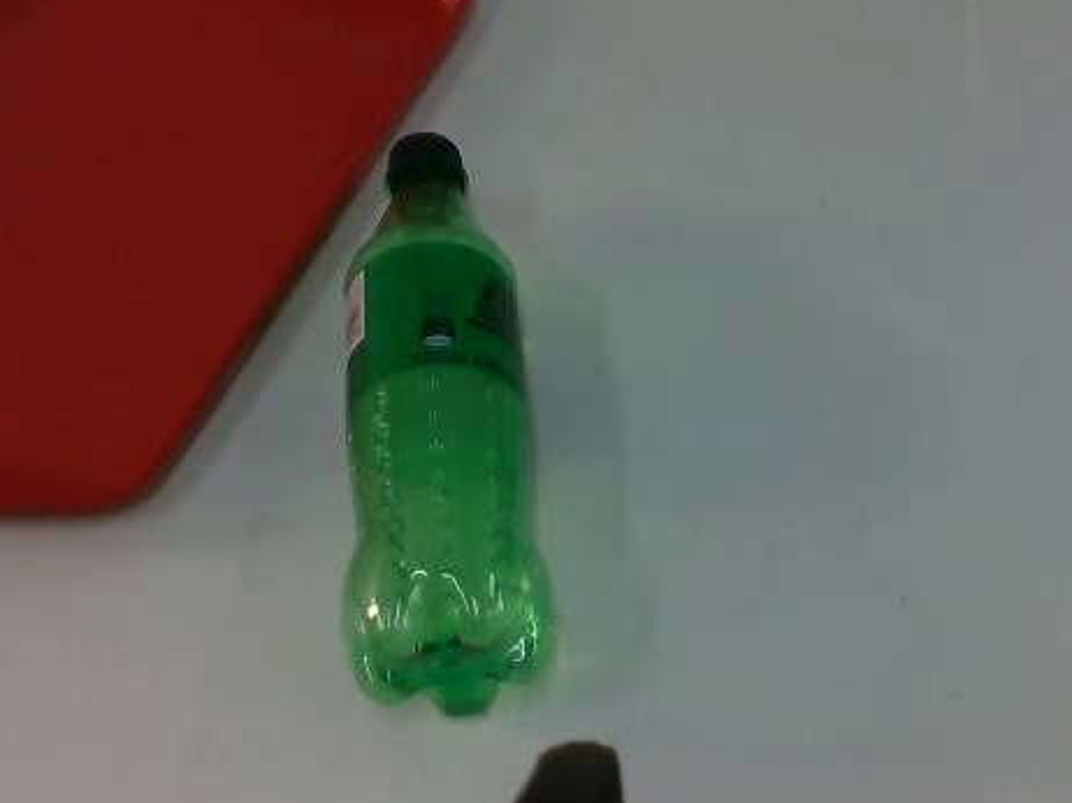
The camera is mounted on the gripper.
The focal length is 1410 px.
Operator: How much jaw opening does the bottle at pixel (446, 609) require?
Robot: 5.7 centimeters.
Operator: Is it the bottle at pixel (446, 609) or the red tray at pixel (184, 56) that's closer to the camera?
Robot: The bottle.
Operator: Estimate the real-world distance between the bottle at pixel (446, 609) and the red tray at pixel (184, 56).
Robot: 36.6 centimeters.
